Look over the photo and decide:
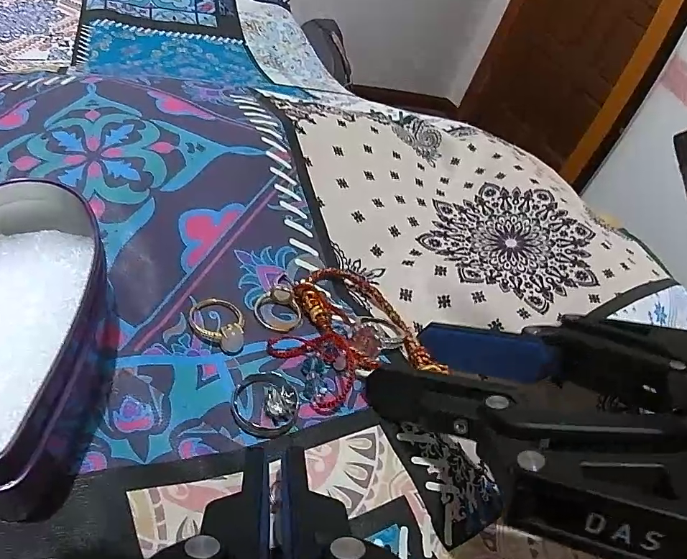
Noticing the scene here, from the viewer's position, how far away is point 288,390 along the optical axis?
14.5 centimetres

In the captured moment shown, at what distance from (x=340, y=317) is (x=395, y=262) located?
5.3 centimetres

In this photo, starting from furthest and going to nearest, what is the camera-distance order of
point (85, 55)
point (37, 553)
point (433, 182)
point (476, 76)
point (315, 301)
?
point (476, 76), point (85, 55), point (433, 182), point (315, 301), point (37, 553)

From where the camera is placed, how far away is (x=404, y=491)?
0.13 metres

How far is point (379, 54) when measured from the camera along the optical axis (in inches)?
69.27

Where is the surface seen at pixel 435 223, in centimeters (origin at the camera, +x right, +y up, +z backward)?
(5.5, 3.4, -25.8)

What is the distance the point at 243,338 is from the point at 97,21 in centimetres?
52.9

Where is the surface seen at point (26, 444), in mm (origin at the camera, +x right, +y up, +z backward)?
(-64, -32, -68)

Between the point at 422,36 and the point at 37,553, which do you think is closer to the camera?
the point at 37,553

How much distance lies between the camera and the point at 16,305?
0.09 m

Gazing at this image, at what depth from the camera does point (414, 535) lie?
118 millimetres

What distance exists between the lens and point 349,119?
0.27 meters

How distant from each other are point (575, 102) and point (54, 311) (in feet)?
6.42

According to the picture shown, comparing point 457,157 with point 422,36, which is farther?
point 422,36

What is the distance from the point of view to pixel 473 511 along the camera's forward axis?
0.13m

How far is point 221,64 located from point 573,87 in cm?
163.3

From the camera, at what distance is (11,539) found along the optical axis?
71 mm
